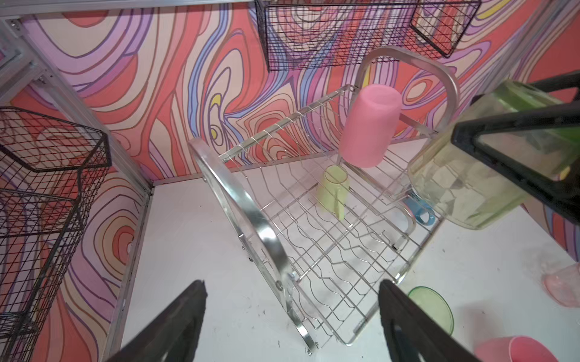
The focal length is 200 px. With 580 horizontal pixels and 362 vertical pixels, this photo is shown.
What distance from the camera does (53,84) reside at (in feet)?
1.364

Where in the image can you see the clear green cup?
(446, 188)

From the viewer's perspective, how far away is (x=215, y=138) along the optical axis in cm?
63.8

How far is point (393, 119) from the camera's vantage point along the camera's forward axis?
282 mm

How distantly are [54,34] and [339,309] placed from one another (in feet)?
2.566

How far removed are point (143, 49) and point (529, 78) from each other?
1.055 m

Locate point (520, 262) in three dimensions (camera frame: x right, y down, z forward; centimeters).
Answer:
(59.1, 20.4, 52.3)

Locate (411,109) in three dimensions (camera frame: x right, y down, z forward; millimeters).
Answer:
(432, -230, 731)

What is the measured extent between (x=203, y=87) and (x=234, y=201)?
47.7 cm

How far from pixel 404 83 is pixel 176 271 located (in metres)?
0.839

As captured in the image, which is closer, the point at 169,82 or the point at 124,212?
the point at 169,82

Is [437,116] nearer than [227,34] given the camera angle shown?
No

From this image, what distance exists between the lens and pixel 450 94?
279mm

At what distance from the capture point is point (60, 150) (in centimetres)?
43.5

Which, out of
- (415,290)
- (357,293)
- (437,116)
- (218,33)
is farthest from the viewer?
(437,116)

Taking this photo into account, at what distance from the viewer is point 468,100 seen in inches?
29.60

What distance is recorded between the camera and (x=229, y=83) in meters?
0.531

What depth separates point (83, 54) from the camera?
41.8 centimetres
